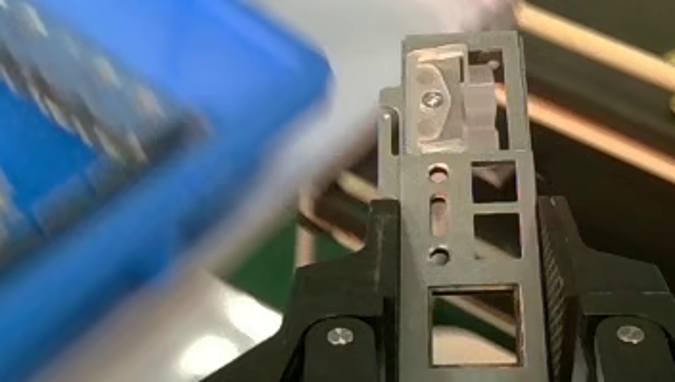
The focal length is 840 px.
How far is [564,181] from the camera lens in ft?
4.821

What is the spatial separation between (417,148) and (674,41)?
114.1 cm

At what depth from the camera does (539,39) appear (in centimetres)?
108.5

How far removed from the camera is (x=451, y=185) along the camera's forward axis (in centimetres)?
16.5

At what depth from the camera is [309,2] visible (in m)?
0.459

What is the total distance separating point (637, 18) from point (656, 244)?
38.6 cm

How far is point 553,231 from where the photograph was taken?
0.149 m

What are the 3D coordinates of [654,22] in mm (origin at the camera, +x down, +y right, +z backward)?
(-255, 481, -1229)

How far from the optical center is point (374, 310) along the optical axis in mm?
128

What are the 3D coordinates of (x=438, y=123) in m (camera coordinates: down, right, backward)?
(-0.014, 0.021, -0.174)

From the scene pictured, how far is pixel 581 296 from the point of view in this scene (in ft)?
0.415

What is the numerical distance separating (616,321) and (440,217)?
0.168 ft

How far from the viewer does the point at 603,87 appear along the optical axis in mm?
1039

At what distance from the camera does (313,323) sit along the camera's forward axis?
0.416 ft

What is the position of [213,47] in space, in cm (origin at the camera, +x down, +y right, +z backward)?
(-5.8, -4.9, -34.8)
